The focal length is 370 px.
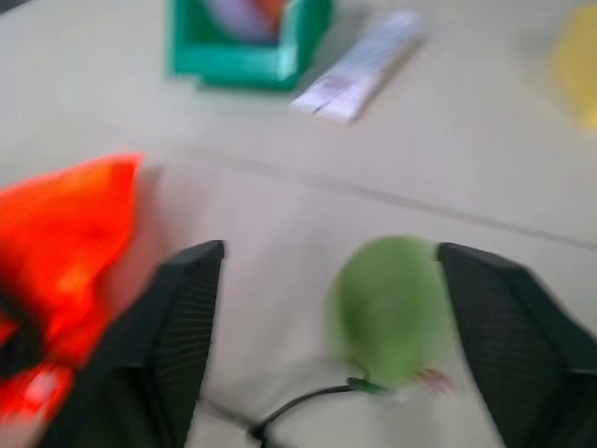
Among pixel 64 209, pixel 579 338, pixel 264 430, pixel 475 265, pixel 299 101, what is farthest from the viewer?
pixel 299 101

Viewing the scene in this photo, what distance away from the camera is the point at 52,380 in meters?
0.172

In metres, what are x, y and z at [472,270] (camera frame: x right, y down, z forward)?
(0.041, 0.011, 0.085)

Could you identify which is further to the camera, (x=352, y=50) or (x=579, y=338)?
(x=352, y=50)

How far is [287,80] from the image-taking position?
1.027 feet

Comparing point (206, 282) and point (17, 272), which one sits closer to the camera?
point (206, 282)

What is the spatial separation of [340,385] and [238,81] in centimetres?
25.9

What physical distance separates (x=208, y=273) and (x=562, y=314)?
0.233 ft

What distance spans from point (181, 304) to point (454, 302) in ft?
0.221

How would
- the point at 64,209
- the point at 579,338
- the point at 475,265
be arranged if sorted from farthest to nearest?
the point at 64,209, the point at 475,265, the point at 579,338

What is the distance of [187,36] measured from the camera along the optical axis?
341 mm

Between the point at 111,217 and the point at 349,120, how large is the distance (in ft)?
0.630

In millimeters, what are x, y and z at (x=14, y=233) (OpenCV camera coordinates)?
(-165, 6, 215)

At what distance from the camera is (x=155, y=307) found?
0.214 ft

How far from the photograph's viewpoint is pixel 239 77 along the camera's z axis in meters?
0.314

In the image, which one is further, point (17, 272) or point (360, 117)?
point (360, 117)

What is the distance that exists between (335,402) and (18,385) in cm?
14.9

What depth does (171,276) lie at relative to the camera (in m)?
0.073

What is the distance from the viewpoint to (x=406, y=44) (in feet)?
1.216

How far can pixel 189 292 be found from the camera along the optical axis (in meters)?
0.073

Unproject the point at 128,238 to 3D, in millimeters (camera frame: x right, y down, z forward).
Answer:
(-105, 9, 232)

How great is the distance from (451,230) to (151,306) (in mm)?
193

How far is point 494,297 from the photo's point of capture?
0.074m
